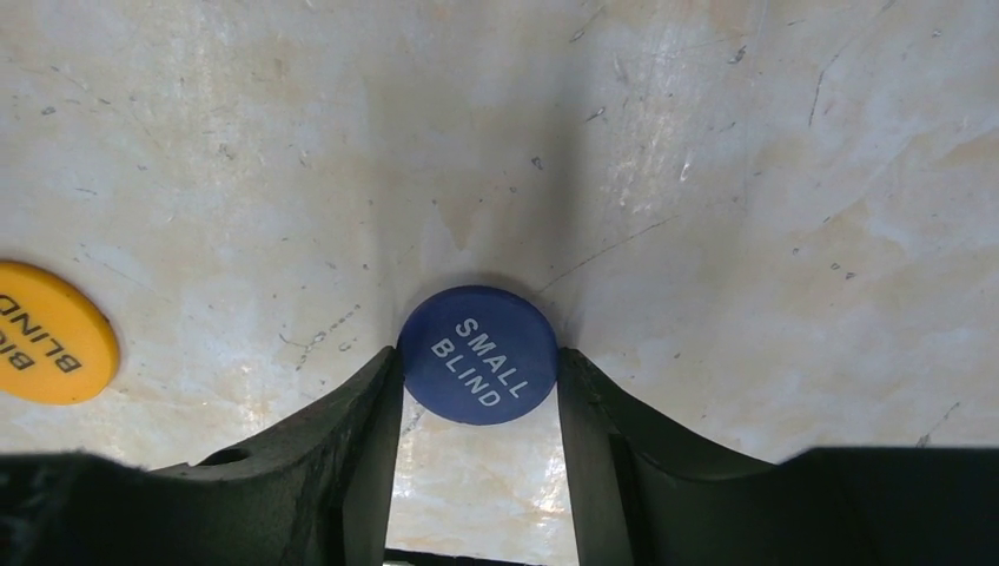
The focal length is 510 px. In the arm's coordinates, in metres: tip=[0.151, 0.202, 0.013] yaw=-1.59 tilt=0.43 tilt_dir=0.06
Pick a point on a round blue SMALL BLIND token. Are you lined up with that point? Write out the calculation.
Round blue SMALL BLIND token: pixel (476, 339)
Going straight down, the gripper lands at: (486, 356)
Offset right in the image ≈ -0.002 m
Offset up in the image ≈ 0.009 m
Image right, in the arm's axes = (cos(yaw), sin(yaw)) = (cos(-1.59), sin(-1.59)) = (-0.019, -1.000)
Image up, in the arm's axes = (-sin(yaw), cos(yaw)) = (1.000, -0.019)
Move = offset right × image right + offset up × image up = -0.002 × (-0.019, -1.000) + 0.009 × (1.000, -0.019) = (0.009, 0.002) m
Target = tip + move = (0.151, 0.202) + (0.009, 0.002) = (0.160, 0.204) m
Distance to move = √(0.009² + 0.002²) = 0.009 m
Lined up (within 0.02 m)? 0.009 < 0.02, so yes
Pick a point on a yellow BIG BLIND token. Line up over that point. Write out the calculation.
Yellow BIG BLIND token: pixel (57, 335)
Going straight down, the gripper lands at: (486, 356)
Offset right in the image ≈ -0.125 m
Offset up in the image ≈ 0.006 m
Image right, in the arm's axes = (cos(yaw), sin(yaw)) = (cos(-1.59), sin(-1.59)) = (-0.019, -1.000)
Image up, in the arm's axes = (-sin(yaw), cos(yaw)) = (1.000, -0.019)
Move = offset right × image right + offset up × image up = -0.125 × (-0.019, -1.000) + 0.006 × (1.000, -0.019) = (0.008, 0.125) m
Target = tip + move = (0.151, 0.202) + (0.008, 0.125) = (0.159, 0.327) m
Distance to move = √(0.008² + 0.125²) = 0.125 m
Lined up already (within 0.02 m)? 0.125 ≥ 0.02, so no
